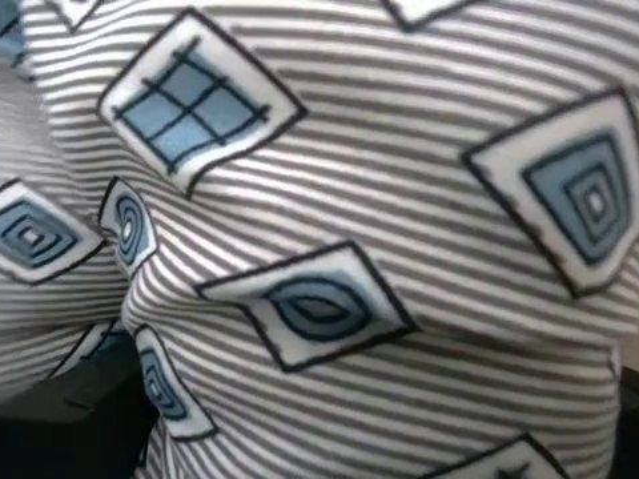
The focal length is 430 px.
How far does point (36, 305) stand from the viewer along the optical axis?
7.1cm

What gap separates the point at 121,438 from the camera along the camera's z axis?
0.065m

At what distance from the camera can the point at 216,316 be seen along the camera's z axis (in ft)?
0.175

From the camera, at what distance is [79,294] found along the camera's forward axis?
73 mm

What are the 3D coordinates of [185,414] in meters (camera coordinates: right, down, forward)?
(-0.019, 0.024, 0.059)

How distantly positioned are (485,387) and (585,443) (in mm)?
15

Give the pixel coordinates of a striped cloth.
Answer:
[369, 253]

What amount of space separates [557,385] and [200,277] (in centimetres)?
4.5

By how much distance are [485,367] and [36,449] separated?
2.08 inches

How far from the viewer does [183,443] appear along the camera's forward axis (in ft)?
0.200

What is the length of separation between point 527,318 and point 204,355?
4.0cm

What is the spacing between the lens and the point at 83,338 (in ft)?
0.256

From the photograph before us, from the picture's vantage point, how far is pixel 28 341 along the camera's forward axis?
7.6cm

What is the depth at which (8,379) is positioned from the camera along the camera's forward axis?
75 millimetres

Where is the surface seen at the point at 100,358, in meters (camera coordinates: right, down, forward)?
(-0.038, 0.021, 0.071)
